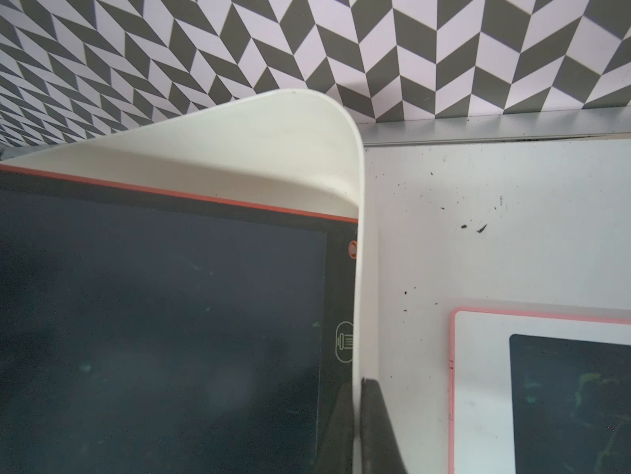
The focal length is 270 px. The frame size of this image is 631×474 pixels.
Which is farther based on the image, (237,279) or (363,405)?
(237,279)

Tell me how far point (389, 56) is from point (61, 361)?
22.5 cm

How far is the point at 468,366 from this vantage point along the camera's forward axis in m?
0.14

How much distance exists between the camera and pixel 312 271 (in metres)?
0.14

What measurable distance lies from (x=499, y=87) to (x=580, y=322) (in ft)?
0.48

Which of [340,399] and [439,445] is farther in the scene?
[439,445]

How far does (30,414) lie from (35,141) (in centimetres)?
52.8

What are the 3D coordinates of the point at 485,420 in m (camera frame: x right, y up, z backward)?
(0.089, -0.089, -0.130)

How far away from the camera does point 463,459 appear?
128 millimetres

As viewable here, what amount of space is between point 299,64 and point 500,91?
0.478 feet

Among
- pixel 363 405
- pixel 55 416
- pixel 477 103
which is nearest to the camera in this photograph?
pixel 363 405

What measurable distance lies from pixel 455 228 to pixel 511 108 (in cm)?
9.7

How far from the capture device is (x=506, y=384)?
13.2 centimetres

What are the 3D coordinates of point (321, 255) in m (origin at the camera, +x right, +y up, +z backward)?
(0.004, -0.010, -0.147)

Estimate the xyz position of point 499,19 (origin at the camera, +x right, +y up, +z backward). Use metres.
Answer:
(0.104, 0.114, -0.145)

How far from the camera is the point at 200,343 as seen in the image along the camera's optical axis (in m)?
0.11

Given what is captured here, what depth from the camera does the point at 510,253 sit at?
157mm

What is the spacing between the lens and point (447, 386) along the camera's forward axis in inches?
5.58

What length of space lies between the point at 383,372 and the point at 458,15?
7.72 inches

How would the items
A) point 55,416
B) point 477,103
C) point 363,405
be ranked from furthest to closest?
point 477,103 → point 55,416 → point 363,405

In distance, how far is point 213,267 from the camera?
0.395ft

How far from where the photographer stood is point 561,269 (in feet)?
0.47

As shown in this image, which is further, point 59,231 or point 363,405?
point 59,231
